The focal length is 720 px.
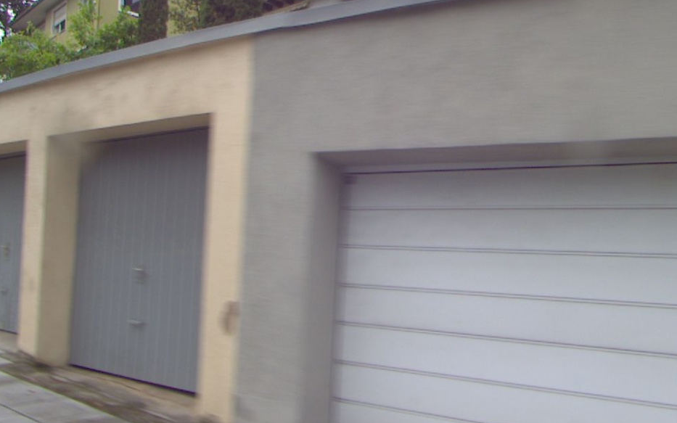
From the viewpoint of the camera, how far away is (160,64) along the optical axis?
6.14 m

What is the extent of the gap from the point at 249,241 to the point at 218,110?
3.44 feet

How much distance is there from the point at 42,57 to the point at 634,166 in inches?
933

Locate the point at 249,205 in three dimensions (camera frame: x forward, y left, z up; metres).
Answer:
(5.27, 0.63, 0.03)

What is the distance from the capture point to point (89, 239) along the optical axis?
7.40 metres

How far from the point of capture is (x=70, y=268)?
749 centimetres

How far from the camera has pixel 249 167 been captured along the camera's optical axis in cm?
531

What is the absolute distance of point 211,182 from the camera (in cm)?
603

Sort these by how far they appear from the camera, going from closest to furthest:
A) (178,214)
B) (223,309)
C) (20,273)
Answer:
(223,309), (178,214), (20,273)

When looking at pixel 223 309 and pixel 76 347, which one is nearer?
pixel 223 309

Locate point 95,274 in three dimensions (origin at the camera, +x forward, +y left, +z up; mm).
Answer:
(7305, 2362, -613)

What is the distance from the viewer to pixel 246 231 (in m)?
5.25

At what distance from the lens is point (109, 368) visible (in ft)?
22.7

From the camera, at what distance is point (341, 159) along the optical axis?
4.96 metres

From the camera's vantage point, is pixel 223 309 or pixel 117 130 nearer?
pixel 223 309

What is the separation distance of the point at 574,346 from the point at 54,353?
5394 mm

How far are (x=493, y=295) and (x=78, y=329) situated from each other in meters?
4.65

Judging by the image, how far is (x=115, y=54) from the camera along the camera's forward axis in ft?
21.2

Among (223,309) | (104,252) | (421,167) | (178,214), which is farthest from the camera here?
(104,252)

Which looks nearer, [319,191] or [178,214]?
[319,191]

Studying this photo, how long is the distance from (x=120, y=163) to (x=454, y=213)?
148 inches

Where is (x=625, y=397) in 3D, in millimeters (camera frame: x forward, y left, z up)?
(3844, -1622, -1008)

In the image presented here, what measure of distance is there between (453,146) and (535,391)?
4.94 ft
